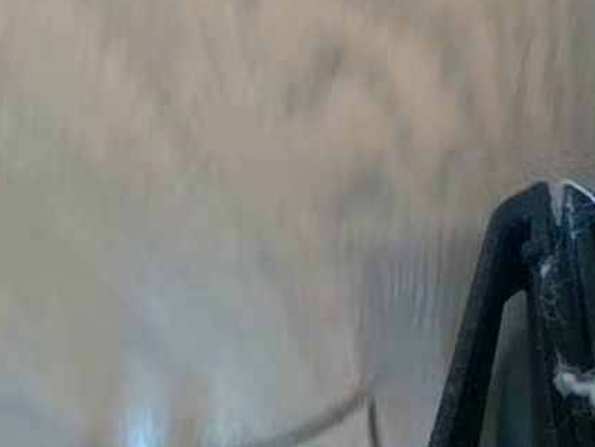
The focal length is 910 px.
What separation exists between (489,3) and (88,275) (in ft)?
1.003

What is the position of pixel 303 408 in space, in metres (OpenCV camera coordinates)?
(0.006, 0.165, 0.813)

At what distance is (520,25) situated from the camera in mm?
353

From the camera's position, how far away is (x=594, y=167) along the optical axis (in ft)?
1.473

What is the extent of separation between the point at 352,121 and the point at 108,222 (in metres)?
0.152

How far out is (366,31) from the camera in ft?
1.173

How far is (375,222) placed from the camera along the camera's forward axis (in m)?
0.504

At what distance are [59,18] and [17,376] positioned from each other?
0.420 m

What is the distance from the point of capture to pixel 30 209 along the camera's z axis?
1.581 ft

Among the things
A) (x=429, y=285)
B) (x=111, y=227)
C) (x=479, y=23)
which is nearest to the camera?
(x=479, y=23)

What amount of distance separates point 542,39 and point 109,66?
171 mm

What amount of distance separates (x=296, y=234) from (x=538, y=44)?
20.0 centimetres

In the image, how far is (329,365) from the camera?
2.328 feet

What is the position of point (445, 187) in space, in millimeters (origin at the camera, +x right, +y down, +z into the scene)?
(77, -19, 466)

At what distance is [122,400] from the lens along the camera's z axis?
76.6cm

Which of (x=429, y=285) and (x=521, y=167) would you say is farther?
(x=429, y=285)

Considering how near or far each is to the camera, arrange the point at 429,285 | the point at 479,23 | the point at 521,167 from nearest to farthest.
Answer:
the point at 479,23
the point at 521,167
the point at 429,285

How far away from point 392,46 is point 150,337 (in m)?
0.345

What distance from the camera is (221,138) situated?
1.397 feet

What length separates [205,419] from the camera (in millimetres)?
826

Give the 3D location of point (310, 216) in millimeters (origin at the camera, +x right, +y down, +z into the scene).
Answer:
(8, -3, 496)

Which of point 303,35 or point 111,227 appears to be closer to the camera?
point 303,35
